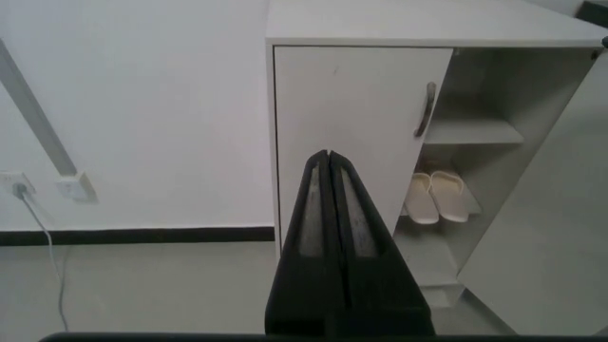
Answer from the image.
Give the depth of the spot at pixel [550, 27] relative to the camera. Somewhere near 479 millimeters.
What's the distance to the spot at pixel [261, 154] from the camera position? Somewhere near 893 millimeters.
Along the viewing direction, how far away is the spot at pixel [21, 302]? About 956 millimeters from the camera.
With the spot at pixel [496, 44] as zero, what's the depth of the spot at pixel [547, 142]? 142 millimeters behind.
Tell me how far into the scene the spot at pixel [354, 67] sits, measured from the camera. Around 439 millimeters.
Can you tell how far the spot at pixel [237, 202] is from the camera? Roughly 1013 millimeters.
